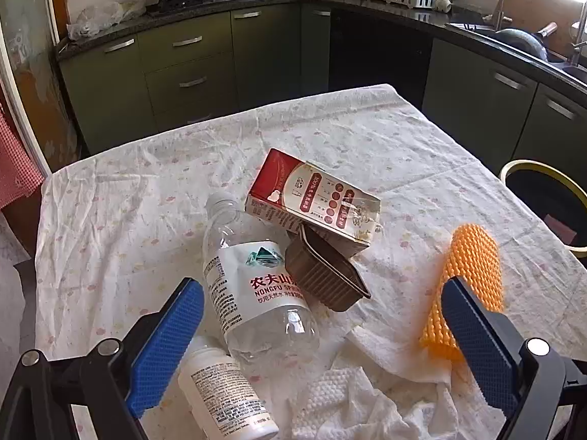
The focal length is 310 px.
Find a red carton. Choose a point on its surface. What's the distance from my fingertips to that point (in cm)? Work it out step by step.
Where the fingertips would meet: pixel (317, 280), depth ~ 13.1 cm
Red carton: pixel (291, 192), depth ~ 26.4 cm
Ahead = object depth - fingertip depth = 26.4 - 13.1 = 13.3 cm
Right of the fingertips ~ -2.2 cm
Down from the fingertips ~ -4.0 cm
Straight-line distance = sqrt(ahead**2 + right**2 + down**2) = sqrt(13.3**2 + (-2.2)**2 + (-4.0)**2) = 14.1 cm
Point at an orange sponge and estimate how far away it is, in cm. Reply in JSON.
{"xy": [472, 259], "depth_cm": 25.0}
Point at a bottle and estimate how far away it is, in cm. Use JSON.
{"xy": [229, 412], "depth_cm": 14.8}
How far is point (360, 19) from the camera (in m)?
1.146
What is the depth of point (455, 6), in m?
1.213
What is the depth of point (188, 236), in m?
0.305
